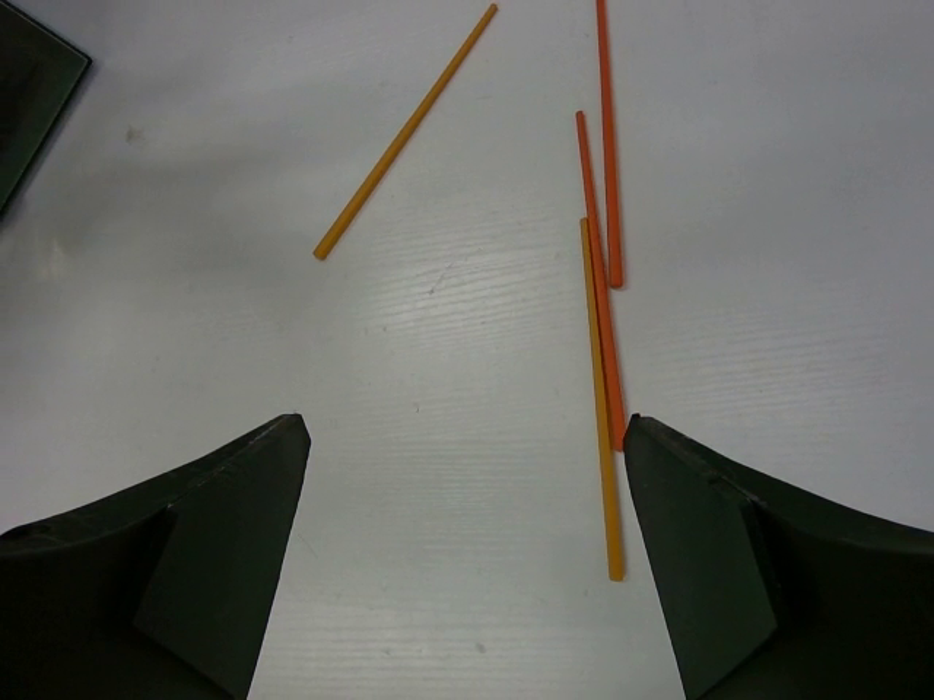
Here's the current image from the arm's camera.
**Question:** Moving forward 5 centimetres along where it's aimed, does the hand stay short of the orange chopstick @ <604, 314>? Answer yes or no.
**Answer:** yes

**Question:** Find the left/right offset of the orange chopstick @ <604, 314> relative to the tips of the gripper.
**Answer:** right 7.3 centimetres

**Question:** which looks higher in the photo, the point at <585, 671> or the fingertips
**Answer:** the fingertips

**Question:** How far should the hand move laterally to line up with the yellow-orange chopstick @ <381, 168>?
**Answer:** left 5.1 centimetres

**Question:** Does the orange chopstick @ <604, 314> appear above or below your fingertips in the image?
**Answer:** above

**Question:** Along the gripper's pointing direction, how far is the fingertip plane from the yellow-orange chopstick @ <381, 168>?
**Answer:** about 23.0 centimetres

